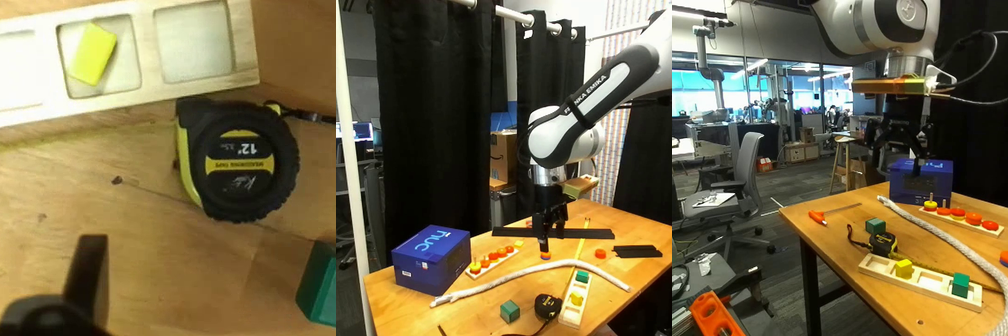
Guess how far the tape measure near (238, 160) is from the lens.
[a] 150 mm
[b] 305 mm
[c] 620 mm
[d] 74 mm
b
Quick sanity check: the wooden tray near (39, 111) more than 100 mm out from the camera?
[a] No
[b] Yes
b
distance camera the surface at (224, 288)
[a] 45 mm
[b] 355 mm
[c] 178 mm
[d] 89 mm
b
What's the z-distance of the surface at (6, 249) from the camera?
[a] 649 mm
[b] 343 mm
b
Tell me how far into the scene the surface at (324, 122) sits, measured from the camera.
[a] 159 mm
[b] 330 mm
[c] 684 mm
b
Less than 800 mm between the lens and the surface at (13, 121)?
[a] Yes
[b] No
a
